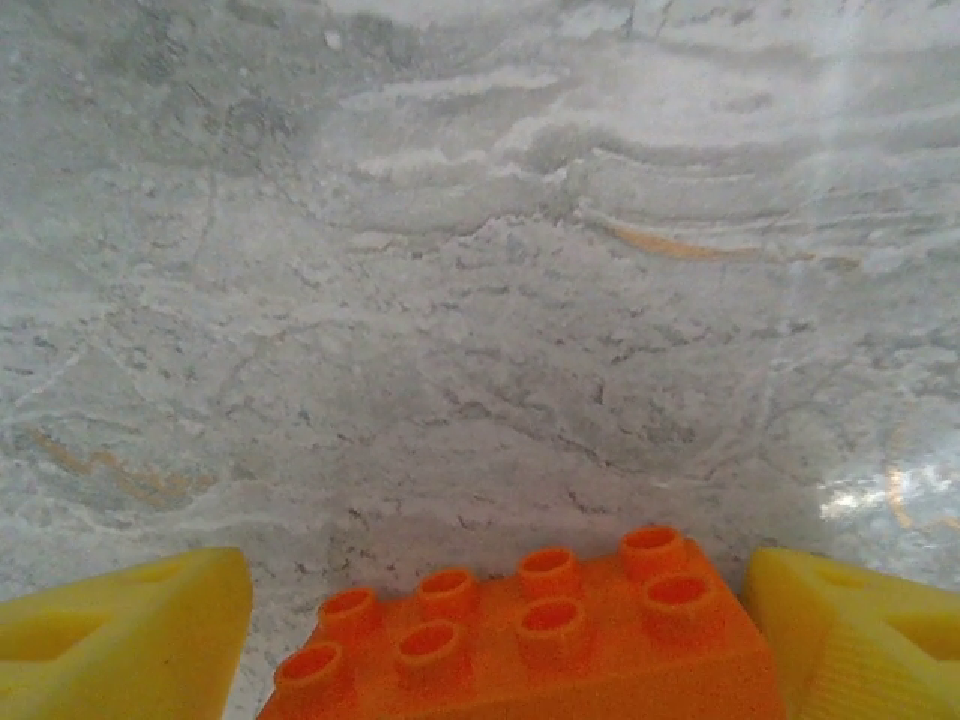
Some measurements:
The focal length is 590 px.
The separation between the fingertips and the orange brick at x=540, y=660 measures 0.022 metres.
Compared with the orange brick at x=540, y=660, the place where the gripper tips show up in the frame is higher.
